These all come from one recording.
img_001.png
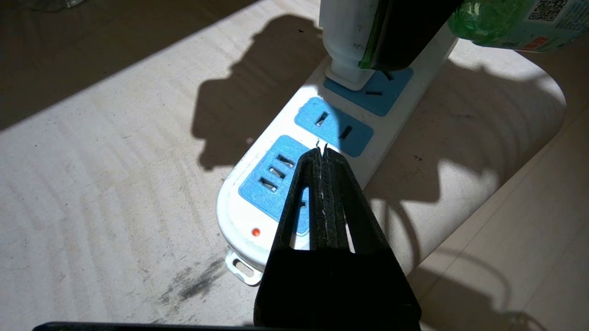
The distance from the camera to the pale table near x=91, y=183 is 0.158 m.
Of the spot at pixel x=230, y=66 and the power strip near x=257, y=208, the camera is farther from the spot at pixel x=230, y=66.
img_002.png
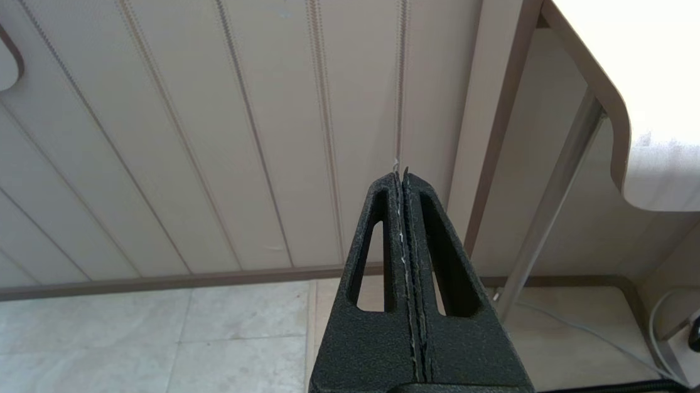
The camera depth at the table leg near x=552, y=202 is 0.457 m.
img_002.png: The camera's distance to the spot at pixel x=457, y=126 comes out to 0.712 m.
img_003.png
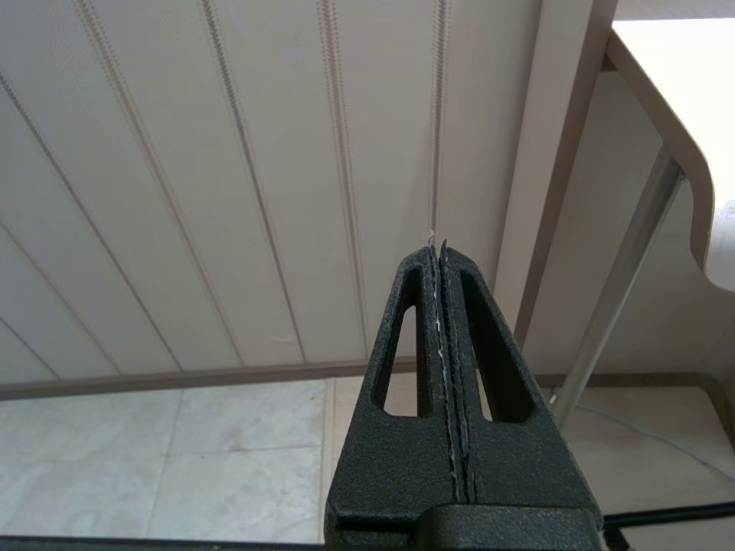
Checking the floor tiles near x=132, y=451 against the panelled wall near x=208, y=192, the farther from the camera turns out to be the floor tiles.
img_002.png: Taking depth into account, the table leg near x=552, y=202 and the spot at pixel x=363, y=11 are 0.354 m apart.
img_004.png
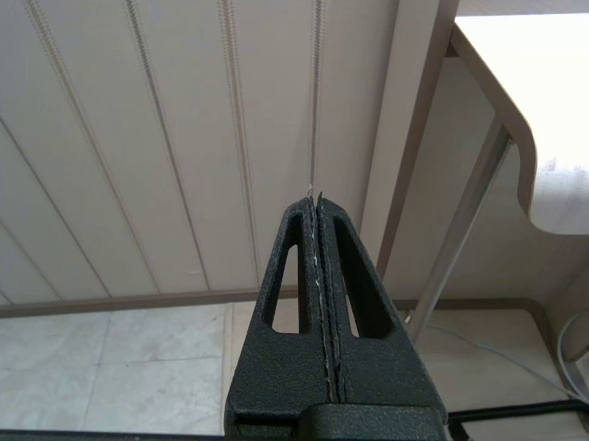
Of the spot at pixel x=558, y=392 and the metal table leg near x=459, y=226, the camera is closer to the metal table leg near x=459, y=226.
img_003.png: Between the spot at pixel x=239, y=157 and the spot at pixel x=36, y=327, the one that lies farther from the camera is the spot at pixel x=36, y=327.
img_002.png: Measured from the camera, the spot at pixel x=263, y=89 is 0.660 m away.
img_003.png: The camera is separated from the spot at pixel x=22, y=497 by 0.937 m.
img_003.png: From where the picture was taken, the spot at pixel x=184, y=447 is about 0.974 m away.
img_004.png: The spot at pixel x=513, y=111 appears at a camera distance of 0.287 m.
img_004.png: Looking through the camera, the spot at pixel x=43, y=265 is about 0.926 m away.
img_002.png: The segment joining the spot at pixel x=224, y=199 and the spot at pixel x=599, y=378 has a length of 0.892 m.
